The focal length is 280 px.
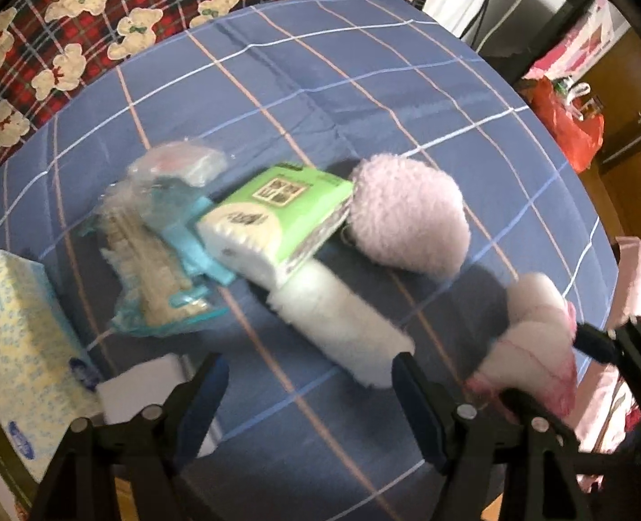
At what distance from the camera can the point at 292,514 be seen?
0.120 meters

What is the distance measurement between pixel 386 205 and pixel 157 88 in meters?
0.234

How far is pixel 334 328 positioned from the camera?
13.1cm

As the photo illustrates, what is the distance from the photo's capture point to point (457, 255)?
14.6 cm

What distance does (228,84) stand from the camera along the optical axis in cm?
19.5

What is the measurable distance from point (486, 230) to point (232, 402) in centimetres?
21.8

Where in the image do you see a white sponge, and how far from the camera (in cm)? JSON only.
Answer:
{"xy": [145, 387], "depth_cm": 10.6}

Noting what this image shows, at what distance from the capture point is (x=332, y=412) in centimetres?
14.3

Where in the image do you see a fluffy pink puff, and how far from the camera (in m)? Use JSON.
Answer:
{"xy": [407, 221], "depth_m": 0.145}

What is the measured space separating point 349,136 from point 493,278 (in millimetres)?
152

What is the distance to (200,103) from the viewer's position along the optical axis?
18.7cm

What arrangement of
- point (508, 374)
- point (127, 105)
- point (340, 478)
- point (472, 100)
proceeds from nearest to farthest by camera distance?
point (508, 374) < point (340, 478) < point (127, 105) < point (472, 100)

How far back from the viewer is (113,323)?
0.118m

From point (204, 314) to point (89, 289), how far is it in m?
0.098

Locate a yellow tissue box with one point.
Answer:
(15, 351)

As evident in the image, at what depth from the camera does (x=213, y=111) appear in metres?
0.185

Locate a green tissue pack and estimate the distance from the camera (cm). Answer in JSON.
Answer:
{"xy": [277, 215], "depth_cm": 11.7}

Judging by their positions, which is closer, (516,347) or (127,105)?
(516,347)

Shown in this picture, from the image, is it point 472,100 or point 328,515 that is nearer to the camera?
point 328,515

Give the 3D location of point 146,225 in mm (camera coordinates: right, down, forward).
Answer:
(-93, -21, 126)

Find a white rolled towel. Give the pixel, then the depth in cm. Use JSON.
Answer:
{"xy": [344, 319], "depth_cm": 13.1}

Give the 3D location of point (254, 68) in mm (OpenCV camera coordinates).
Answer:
(-58, -179, 204)
